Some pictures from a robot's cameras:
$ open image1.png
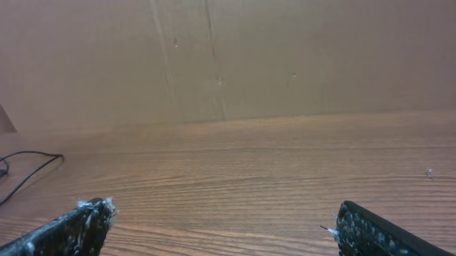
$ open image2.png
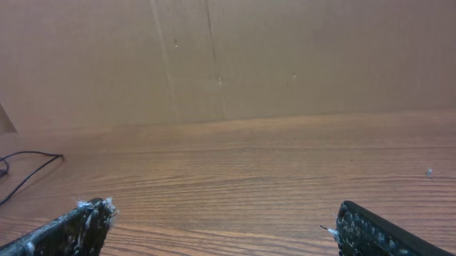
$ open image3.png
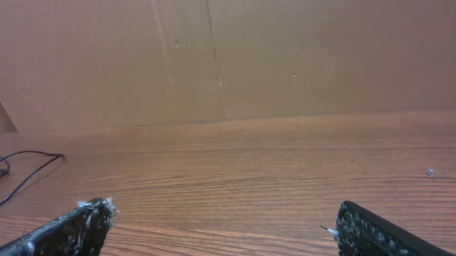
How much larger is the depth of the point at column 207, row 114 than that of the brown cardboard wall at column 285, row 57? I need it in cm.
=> 10.5
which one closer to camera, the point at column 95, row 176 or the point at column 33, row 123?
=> point at column 95, row 176
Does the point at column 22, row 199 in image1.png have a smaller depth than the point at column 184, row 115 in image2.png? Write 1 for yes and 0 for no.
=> 1
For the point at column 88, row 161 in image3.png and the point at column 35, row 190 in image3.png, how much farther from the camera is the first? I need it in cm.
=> 8.0
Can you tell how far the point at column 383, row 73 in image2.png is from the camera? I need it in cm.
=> 53.6
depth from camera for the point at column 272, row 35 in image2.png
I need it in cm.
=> 55.0
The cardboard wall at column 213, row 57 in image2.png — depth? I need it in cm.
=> 59.9
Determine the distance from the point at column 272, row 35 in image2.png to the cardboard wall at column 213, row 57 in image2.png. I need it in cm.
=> 15.7
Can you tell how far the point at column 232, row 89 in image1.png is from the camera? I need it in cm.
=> 62.4
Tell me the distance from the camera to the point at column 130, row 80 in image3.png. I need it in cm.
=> 67.3
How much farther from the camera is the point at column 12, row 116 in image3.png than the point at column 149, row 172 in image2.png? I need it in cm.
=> 36.3
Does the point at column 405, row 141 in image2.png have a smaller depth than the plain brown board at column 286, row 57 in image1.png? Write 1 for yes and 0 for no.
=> 1
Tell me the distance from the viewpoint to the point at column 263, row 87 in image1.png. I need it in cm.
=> 60.4
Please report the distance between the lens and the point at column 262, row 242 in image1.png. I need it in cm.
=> 28.9
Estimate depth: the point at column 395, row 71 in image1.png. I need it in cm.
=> 52.8
